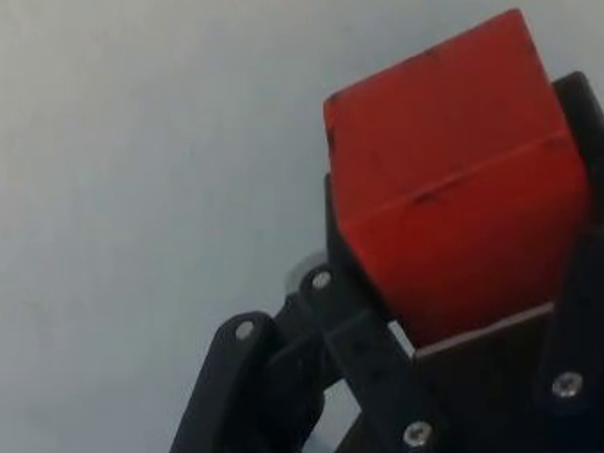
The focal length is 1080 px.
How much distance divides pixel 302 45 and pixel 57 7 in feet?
0.30

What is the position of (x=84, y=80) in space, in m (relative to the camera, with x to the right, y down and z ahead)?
(-0.084, -0.056, 0.432)

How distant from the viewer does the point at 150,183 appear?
18.10 inches

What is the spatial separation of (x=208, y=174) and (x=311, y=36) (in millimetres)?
78

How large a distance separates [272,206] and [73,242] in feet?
0.30

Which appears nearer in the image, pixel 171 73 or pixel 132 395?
pixel 171 73

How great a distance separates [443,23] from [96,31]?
0.13m

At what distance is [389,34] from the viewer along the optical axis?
41.2 cm

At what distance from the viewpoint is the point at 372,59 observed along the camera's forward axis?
0.42 m

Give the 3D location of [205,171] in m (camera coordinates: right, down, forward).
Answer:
(-0.040, -0.023, 0.454)

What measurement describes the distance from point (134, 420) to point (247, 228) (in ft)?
0.46

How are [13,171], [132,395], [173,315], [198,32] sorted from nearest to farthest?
1. [198,32]
2. [13,171]
3. [173,315]
4. [132,395]

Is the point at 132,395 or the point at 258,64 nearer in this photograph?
the point at 258,64

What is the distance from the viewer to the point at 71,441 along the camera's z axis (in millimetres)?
564

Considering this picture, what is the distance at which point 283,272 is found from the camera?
0.48m

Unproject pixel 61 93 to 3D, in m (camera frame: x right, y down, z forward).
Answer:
(-0.094, -0.052, 0.435)

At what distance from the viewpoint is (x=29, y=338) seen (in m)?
0.52

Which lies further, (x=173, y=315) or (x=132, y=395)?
(x=132, y=395)

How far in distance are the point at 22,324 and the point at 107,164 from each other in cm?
10.6

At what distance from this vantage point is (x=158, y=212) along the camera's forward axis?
46.8 cm

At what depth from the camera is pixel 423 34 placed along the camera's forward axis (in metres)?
0.41

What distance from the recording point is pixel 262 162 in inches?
17.71

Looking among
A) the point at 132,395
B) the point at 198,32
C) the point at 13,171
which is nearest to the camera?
the point at 198,32
